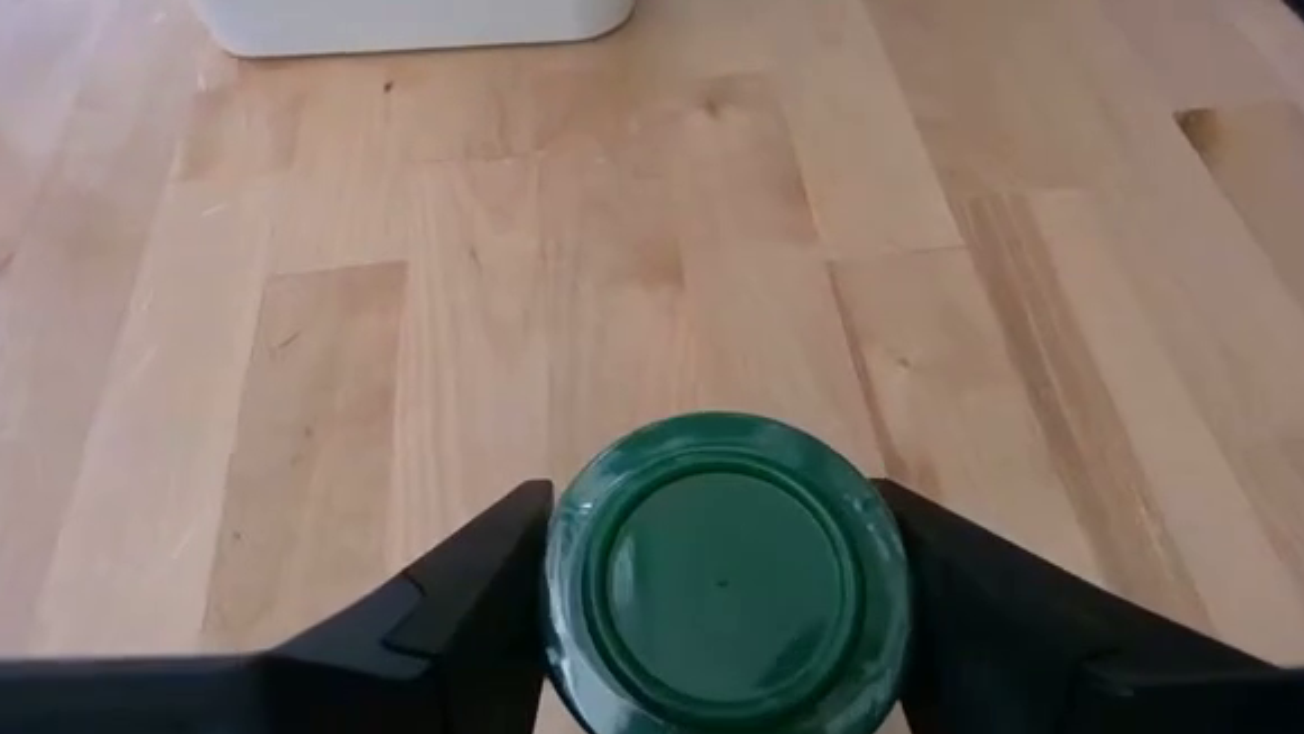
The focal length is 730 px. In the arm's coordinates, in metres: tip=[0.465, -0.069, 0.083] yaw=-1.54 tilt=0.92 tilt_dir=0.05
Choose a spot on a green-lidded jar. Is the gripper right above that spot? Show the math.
Green-lidded jar: pixel (723, 593)
Where the gripper would land: (706, 525)
Offset right in the picture ≈ 0.000 m
Offset up in the picture ≈ -0.018 m
Picture right, in the arm's axes = (cos(yaw), sin(yaw)) = (cos(-1.54), sin(-1.54)) = (0.031, -1.000)
Picture up, in the arm's axes = (-sin(yaw), cos(yaw)) = (1.000, 0.031)
Move = offset right × picture right + offset up × picture up = 0.000 × (0.031, -1.000) + (-0.018) × (1.000, 0.031) = (-0.018, -0.001) m
New position = tip + move = (0.465, -0.069) + (-0.018, -0.001) = (0.447, -0.070) m
Distance to move = √((-0.018)² + (-0.001)²) = 0.018 m
Lined up (within 0.02 m)? 0.018 < 0.02, so yes
